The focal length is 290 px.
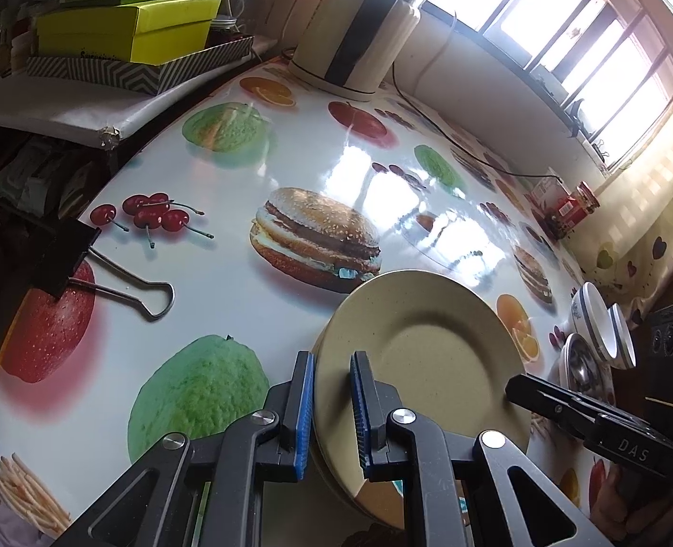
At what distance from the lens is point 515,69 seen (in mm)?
444

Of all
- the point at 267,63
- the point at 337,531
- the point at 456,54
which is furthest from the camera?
the point at 456,54

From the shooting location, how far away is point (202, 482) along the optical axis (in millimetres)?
58

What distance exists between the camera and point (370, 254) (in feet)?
0.70

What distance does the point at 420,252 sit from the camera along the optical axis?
0.792 ft

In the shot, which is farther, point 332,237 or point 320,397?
point 332,237

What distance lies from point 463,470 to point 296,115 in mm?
324

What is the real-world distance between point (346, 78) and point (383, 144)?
124mm

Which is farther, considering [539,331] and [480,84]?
[480,84]

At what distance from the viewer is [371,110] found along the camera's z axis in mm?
380

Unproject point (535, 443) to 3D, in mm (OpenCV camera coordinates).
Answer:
(183, 151, 185)

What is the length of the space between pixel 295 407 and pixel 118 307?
111 mm

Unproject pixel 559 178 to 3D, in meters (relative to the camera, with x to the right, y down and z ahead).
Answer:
(0.502, -0.219, 0.493)

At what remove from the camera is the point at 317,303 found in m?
0.17

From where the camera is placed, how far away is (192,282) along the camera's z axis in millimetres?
147

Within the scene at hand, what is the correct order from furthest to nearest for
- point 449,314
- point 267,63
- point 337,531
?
point 267,63, point 449,314, point 337,531

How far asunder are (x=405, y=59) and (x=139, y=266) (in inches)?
24.98

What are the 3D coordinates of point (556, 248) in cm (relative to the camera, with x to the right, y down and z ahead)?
(44.1, -5.6, 46.3)

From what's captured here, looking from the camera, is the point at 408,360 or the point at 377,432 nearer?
the point at 377,432

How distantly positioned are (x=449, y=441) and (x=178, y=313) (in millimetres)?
135

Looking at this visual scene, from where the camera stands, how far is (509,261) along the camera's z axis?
31.6cm

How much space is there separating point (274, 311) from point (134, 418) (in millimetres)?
96

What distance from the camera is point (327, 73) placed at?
335 mm
